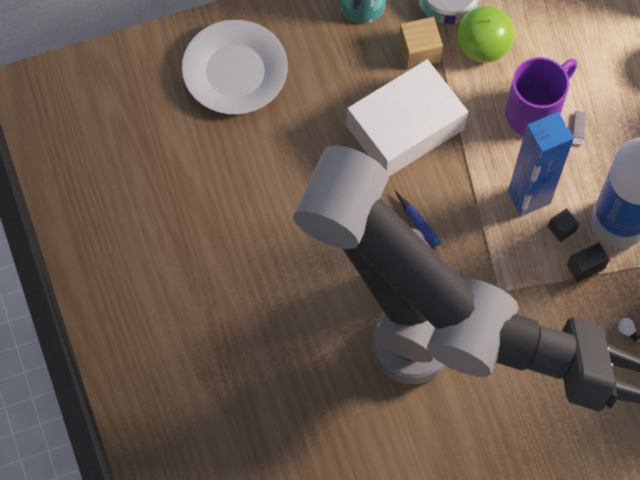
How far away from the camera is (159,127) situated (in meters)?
2.403

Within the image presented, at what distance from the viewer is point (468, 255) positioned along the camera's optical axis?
234.1 cm

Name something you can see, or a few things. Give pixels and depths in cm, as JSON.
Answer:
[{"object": "box", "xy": [406, 118], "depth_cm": 234.8}, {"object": "marker", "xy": [419, 222], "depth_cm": 234.3}]

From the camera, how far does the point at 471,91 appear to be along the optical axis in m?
2.428

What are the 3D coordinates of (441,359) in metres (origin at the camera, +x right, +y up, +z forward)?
(0.139, -0.137, 2.016)

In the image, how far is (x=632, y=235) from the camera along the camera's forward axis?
2305 mm

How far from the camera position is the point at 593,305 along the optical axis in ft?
7.605

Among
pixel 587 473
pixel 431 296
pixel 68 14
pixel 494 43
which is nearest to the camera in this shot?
pixel 431 296

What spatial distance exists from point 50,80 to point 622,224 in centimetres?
80.4

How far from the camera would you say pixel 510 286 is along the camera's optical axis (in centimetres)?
232.3

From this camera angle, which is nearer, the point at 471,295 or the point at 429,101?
the point at 471,295

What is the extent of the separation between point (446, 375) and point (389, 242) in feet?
1.309

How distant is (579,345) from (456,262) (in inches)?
14.07

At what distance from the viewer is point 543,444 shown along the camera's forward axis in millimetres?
2248

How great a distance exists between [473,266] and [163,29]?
0.550m

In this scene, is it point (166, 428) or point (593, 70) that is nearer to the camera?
point (166, 428)

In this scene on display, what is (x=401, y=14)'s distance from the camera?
2.473 metres

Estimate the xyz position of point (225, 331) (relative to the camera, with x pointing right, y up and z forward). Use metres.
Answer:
(-0.123, -0.120, 2.297)
